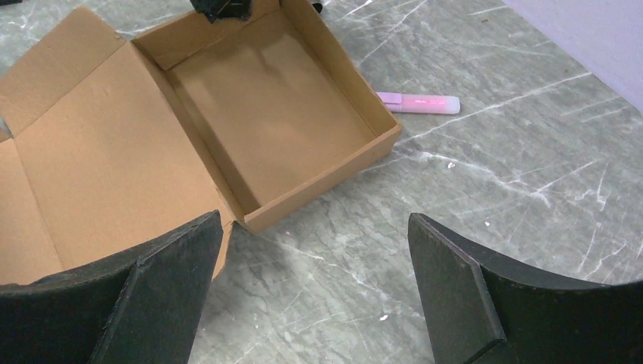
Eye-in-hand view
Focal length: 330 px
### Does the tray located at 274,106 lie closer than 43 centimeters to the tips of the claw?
Yes

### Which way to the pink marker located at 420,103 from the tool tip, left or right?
right

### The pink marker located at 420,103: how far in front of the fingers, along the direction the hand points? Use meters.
0.248

